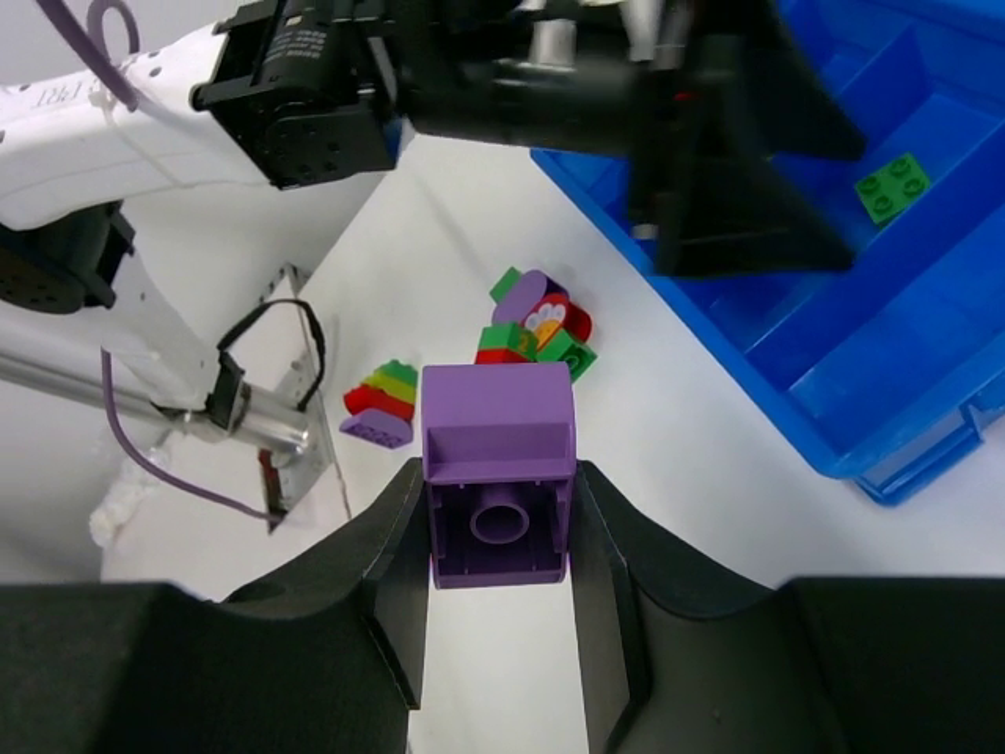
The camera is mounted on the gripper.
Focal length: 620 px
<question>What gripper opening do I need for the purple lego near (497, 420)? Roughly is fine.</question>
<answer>about 3 centimetres</answer>
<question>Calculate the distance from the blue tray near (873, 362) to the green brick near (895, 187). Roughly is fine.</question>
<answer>about 10 centimetres</answer>
